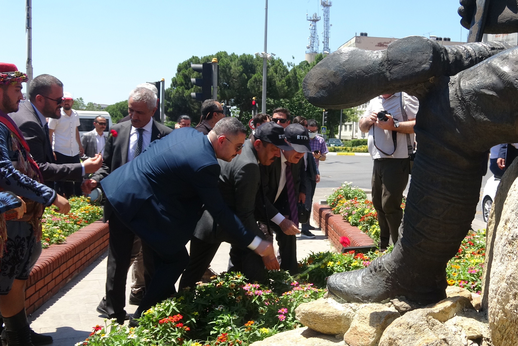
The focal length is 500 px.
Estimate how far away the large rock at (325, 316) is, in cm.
265.2
